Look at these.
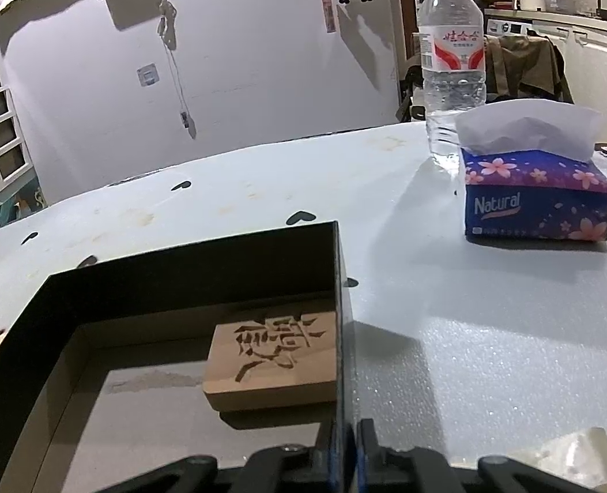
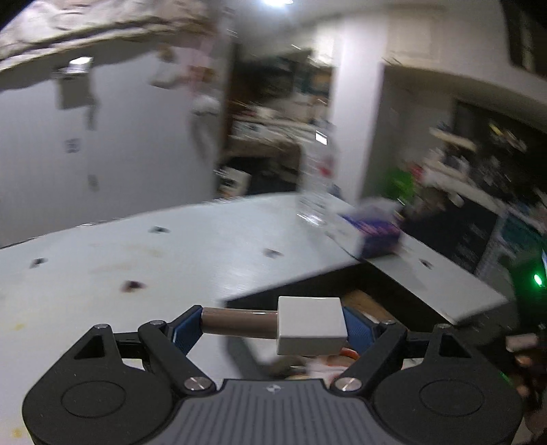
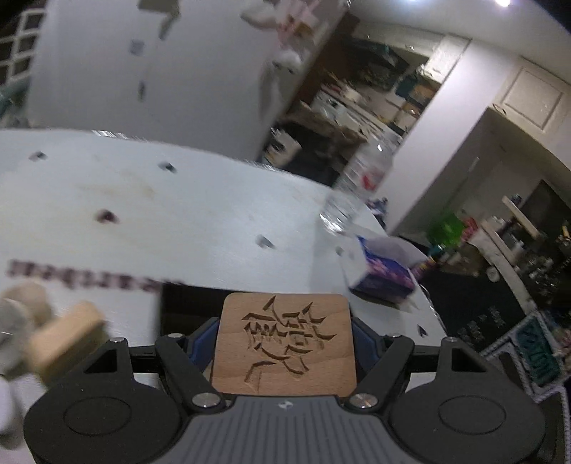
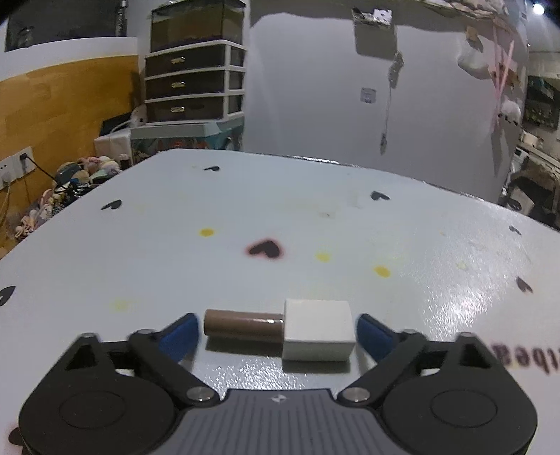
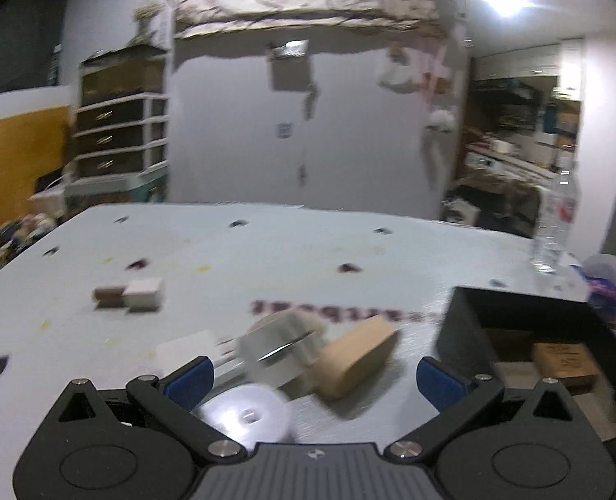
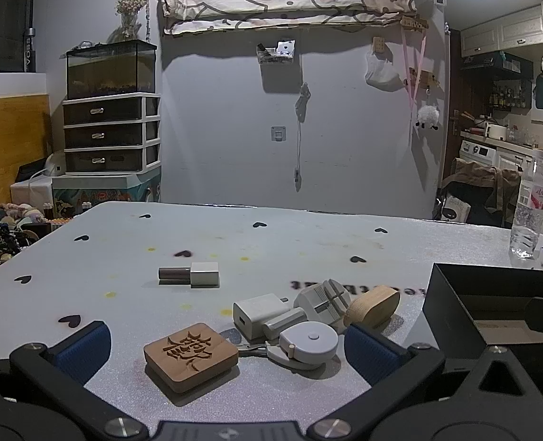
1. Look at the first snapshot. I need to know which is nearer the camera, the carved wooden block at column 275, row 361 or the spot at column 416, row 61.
The carved wooden block at column 275, row 361 sits closer.
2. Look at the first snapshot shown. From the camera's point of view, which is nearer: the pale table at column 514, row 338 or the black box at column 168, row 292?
Should be the pale table.
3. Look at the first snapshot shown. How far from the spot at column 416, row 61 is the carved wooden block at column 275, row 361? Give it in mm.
~984 mm
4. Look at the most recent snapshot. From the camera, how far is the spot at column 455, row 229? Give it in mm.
The depth is 747 mm.
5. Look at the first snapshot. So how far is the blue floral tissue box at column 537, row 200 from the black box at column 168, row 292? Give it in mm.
Roughly 254 mm in a straight line.
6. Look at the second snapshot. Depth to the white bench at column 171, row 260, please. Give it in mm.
About 376 mm.
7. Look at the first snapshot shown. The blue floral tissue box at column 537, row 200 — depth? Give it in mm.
It's roughly 271 mm from the lens.
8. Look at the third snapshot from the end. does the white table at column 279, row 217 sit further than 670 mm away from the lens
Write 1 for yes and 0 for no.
0
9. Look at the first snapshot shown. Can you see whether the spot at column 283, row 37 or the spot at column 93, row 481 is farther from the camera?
It's the spot at column 283, row 37.
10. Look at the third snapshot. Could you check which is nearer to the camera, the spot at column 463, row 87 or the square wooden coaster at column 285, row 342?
The nearer one is the square wooden coaster at column 285, row 342.
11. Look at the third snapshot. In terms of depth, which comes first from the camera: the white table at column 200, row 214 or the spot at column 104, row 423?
That would be the spot at column 104, row 423.
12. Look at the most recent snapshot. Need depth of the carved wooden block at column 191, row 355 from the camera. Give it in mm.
Roughly 303 mm.
